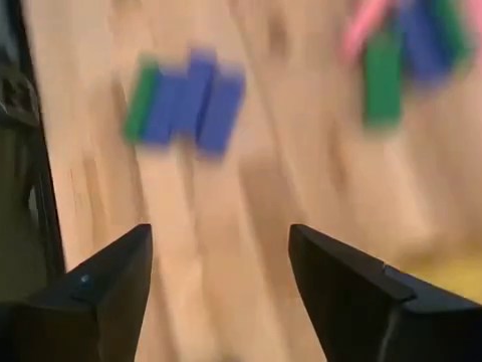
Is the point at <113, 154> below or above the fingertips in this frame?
above
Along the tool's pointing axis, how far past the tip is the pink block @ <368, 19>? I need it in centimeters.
roughly 18.8 cm
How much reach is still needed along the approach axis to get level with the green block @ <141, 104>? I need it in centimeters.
roughly 20.1 cm
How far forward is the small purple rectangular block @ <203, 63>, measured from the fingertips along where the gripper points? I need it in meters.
roughly 0.205 m
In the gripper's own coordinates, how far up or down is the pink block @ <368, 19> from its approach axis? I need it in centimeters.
up by 8.5 cm
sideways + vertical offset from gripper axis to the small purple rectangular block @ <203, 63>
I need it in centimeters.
left by 0.6 cm, up by 5.1 cm
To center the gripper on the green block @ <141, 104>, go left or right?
left
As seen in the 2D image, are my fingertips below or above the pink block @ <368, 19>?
below
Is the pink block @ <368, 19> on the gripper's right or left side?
right
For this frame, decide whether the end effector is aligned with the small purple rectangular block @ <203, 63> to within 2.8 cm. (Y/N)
N
